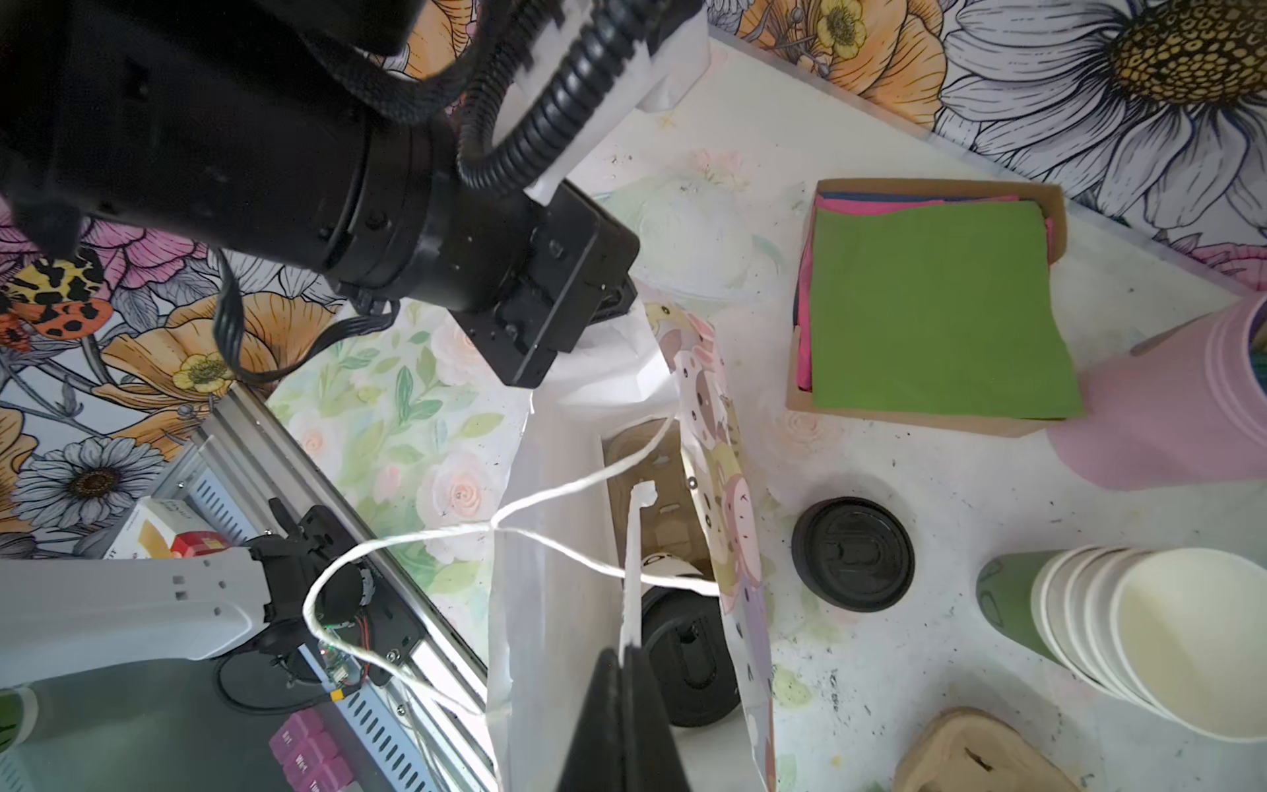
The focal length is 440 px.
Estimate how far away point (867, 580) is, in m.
0.360
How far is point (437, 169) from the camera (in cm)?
13.0
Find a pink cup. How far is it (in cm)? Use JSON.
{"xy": [1145, 422], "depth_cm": 31.7}
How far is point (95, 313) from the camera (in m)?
0.441
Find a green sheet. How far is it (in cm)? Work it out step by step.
Pixel: (934, 331)
Endpoints: (941, 206), (947, 414)
Apparent span = sqrt((947 - 941)^2 + (414 - 206)^2) = 208 px
Actual span: about 19.1 cm
Distance = focal length * actual span / apparent span = 440 * 19.1 / 208 = 40.4 cm
